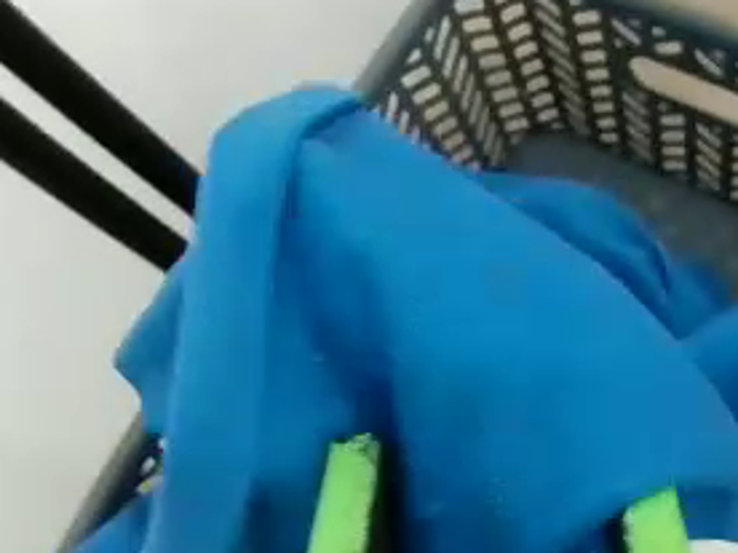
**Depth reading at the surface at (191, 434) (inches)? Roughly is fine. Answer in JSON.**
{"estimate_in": 6}

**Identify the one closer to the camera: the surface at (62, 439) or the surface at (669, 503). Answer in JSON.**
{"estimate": "surface at (669, 503)"}

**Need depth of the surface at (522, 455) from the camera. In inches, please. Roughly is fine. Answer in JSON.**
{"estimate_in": 5}

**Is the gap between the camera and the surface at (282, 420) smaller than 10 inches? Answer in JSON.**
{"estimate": true}

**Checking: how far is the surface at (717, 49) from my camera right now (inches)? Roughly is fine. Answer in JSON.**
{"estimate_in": 12}

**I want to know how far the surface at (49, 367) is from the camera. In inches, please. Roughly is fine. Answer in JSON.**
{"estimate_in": 29}

